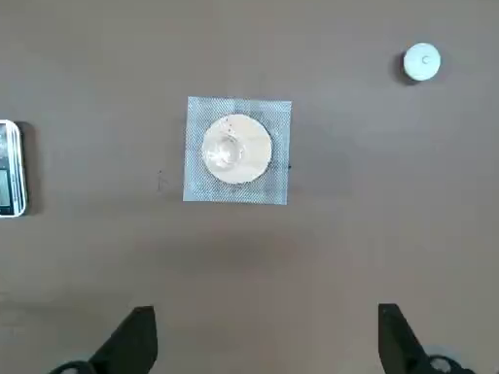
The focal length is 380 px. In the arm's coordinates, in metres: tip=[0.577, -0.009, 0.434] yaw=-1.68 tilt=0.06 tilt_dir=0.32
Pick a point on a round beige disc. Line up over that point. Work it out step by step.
Round beige disc: pixel (236, 149)
Going straight down, the gripper lands at: (293, 192)
Gap right in the image ≈ -0.064 m
Gap up in the image ≈ 0.067 m
Image right, in the arm's axes = (cos(yaw), sin(yaw)) = (cos(-1.68), sin(-1.68)) = (-0.109, -0.994)
Image up, in the arm's axes = (-sin(yaw), cos(yaw)) = (0.994, -0.109)
Move = gap right × image right + gap up × image up = -0.064 × (-0.109, -0.994) + 0.067 × (0.994, -0.109) = (0.074, 0.056) m
Target = tip + move = (0.577, -0.009) + (0.074, 0.056) = (0.651, 0.047) m
Distance to move = √(0.074² + 0.056²) = 0.093 m
Lined up already (within 0.02 m)? 0.093 ≥ 0.02, so no
